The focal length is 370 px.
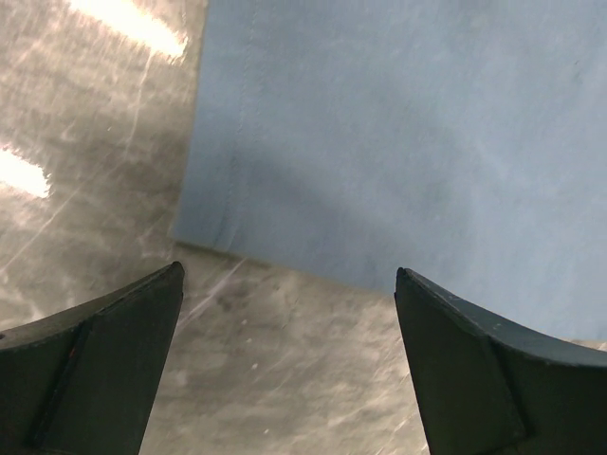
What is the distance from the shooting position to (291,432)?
0.204m

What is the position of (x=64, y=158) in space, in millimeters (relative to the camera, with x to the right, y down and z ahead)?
(-81, -24, 126)

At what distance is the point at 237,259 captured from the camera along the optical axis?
161 millimetres

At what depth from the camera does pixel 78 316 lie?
91 mm

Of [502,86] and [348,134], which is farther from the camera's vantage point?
[502,86]

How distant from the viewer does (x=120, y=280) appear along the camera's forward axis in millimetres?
145

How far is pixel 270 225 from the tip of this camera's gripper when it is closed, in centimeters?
2.4

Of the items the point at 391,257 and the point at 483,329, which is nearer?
the point at 483,329

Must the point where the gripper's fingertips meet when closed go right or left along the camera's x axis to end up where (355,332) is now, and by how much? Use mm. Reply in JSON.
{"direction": "right", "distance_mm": 34}

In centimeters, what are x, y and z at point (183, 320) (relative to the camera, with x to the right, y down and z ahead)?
(-5.1, 3.9, 16.0)

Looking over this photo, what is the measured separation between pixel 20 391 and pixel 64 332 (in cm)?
1.5

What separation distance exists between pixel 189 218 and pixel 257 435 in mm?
126

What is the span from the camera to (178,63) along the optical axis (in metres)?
0.129

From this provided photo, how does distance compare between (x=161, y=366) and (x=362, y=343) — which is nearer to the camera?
(x=161, y=366)

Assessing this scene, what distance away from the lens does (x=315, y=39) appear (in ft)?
0.473

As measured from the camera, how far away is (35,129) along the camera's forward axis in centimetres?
12.0

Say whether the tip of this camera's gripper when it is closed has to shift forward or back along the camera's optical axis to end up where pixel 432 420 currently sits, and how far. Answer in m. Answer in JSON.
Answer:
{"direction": "back", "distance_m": 0.043}

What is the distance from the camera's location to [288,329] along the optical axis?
0.182 m

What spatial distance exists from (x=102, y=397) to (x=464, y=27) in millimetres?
196

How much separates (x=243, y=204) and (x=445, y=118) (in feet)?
0.345

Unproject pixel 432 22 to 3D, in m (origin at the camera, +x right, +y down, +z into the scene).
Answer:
(0.057, -0.090, 0.160)

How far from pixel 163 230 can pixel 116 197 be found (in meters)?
0.021

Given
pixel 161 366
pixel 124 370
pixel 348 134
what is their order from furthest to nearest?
pixel 348 134 > pixel 161 366 > pixel 124 370

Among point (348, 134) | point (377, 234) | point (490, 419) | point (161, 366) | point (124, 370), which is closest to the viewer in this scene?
point (490, 419)

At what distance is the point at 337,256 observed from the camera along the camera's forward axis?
0.588 ft

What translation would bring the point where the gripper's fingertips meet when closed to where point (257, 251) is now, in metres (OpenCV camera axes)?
(-0.014, -0.008, 0.014)

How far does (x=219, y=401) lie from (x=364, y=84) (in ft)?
0.530
